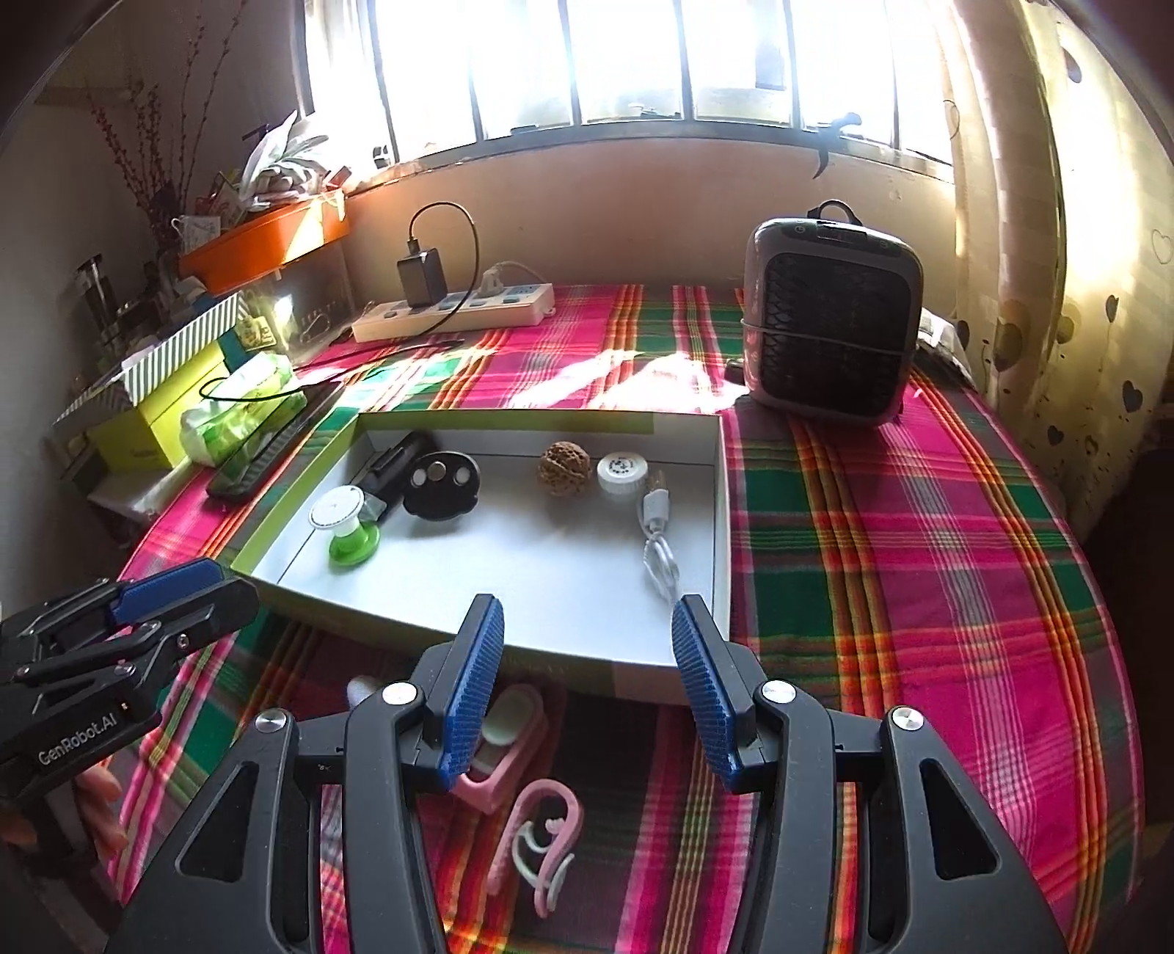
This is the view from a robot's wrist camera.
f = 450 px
> From this vantage point, how far off is the pink hook?
118 mm.
> Before the grasp: does the white round cap fit within a 10 mm grip aperture?
No.
> Need the farther of the pink case and the shallow white box from the camera.
The shallow white box.
> Set the gripper width for the brown walnut-like ball: how wide is it?
28 mm.
